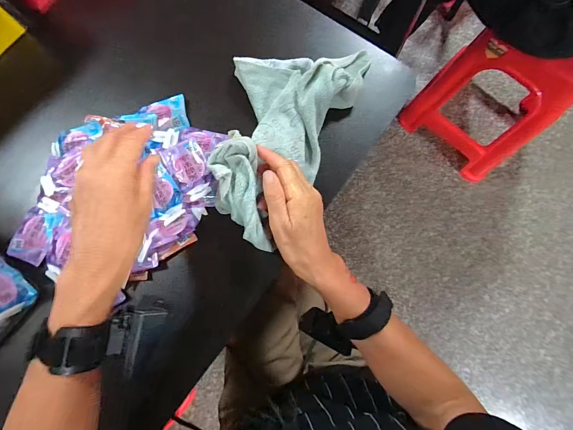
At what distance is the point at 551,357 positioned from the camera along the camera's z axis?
1049 millimetres

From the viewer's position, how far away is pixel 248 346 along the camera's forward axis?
475mm

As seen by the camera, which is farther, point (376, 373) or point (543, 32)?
point (543, 32)

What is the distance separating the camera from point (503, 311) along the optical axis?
3.437ft

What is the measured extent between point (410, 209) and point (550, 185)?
0.48m

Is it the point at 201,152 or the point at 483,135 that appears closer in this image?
the point at 201,152

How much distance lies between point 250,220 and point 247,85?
184mm

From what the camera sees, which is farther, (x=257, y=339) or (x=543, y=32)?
(x=543, y=32)

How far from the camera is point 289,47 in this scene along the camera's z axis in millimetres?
553

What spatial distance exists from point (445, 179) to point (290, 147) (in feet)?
3.15

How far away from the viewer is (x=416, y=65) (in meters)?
1.20

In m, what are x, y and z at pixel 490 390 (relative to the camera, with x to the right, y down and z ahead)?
(0.669, 0.577, 0.983)

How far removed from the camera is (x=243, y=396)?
0.45m

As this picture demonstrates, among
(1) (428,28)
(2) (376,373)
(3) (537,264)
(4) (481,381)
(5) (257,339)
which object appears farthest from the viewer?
(1) (428,28)

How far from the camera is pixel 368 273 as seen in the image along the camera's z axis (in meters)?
1.06

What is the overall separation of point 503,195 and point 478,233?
16.7 centimetres

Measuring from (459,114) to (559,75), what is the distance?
480mm

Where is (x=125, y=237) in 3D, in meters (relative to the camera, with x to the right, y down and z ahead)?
(-0.133, 0.019, 0.248)

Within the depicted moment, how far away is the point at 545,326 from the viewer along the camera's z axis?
1048mm

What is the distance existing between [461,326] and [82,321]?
116.8cm

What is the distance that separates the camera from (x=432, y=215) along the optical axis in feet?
3.67

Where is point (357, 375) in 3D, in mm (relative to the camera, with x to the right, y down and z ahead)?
(103, 232, 435)

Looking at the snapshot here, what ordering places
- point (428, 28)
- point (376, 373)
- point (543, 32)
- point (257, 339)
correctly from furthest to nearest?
point (428, 28), point (543, 32), point (257, 339), point (376, 373)
